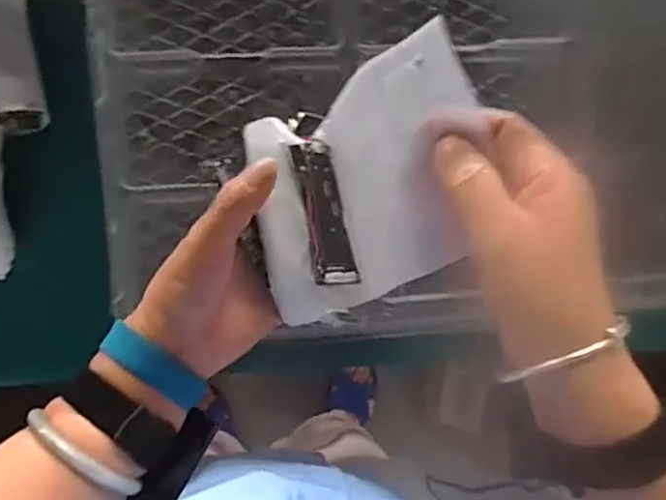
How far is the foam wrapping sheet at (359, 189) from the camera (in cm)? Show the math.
Edges: (261, 209), (475, 109)
Actual size ≈ 12.2 cm
Apparent size = sqrt((475 - 261)^2 + (209 - 109)^2) = 236 px
Focal length ≈ 660 px
Distance from the camera = focal length * actual size / apparent size = 660 * 12.2 / 236 = 34.1 cm
